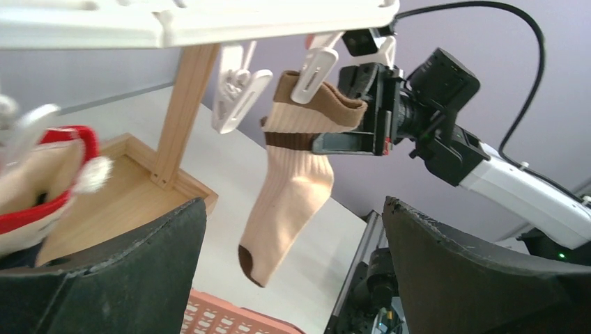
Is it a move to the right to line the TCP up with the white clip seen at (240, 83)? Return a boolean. False
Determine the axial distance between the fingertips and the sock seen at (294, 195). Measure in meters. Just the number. 0.091
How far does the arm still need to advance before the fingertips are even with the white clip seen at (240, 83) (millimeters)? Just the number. 63
